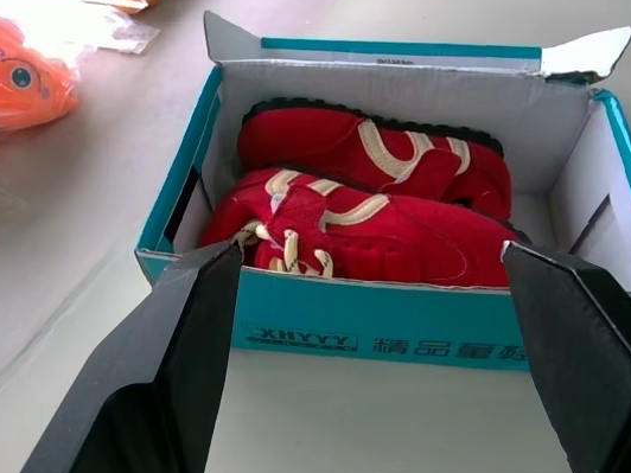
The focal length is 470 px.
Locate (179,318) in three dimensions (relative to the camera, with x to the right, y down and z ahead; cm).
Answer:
(-2.0, 1.2, 7.0)

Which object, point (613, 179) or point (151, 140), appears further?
point (151, 140)

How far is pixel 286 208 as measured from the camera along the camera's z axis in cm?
21.4

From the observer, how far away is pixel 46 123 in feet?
1.215

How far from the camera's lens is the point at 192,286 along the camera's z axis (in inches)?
3.02

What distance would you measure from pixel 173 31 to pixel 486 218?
357 mm

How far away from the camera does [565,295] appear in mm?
78

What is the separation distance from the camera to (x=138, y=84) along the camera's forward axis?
0.392 metres

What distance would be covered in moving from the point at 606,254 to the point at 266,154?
175mm

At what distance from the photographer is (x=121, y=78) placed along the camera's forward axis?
40.0cm

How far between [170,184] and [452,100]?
15.2 cm

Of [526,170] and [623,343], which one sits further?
[526,170]

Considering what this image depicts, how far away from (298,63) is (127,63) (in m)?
0.233

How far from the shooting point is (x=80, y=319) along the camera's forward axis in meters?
0.261

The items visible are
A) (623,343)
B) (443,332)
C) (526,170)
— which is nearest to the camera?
(623,343)

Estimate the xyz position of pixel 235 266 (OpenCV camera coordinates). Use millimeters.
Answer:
(-17, 6, 99)

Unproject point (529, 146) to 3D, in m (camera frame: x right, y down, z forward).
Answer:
(0.122, -0.052, 0.261)

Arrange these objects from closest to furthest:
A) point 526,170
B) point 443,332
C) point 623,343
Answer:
point 623,343
point 443,332
point 526,170

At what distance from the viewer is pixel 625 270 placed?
0.189 metres

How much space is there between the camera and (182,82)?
0.390m

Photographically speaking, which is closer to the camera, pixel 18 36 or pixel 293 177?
pixel 293 177

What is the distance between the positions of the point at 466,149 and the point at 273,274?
0.135m

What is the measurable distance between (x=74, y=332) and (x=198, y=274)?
0.213 m
